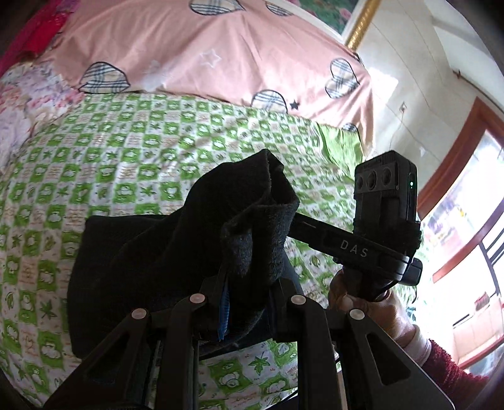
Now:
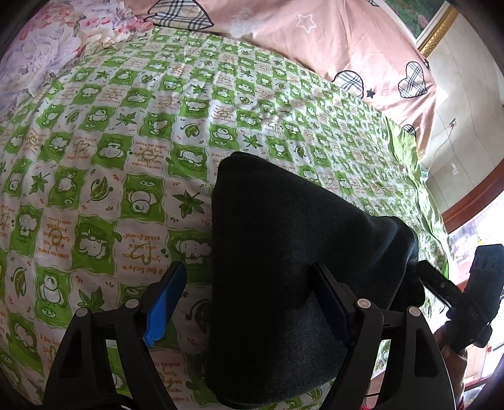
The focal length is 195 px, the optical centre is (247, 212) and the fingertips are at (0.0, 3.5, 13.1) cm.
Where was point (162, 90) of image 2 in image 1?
[85, 162]
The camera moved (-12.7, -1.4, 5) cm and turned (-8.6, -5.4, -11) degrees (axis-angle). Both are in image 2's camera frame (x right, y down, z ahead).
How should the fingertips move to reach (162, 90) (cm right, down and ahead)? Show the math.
In image 1: (85, 162)
Lens distortion: too large to triangulate
Estimated depth ≈ 20.8 cm
Right of the camera ≈ -11.7 cm
Down from the camera ≈ -16.5 cm
Offset = (right, down, depth) - fingertips = (-11.7, -16.5, 20.8) - (0.0, 3.5, 13.1) = (-11.7, -20.0, 7.7) cm
Between the fingers? no
